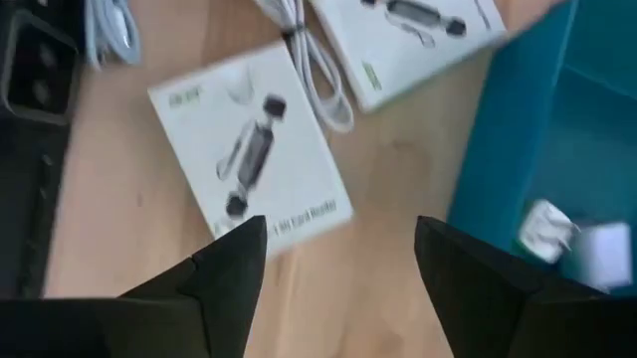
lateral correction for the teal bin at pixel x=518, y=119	right
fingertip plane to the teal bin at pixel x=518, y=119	10 cm
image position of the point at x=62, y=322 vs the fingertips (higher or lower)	lower
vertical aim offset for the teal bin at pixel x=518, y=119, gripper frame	up: 2 cm
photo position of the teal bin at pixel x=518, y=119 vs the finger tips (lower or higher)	higher
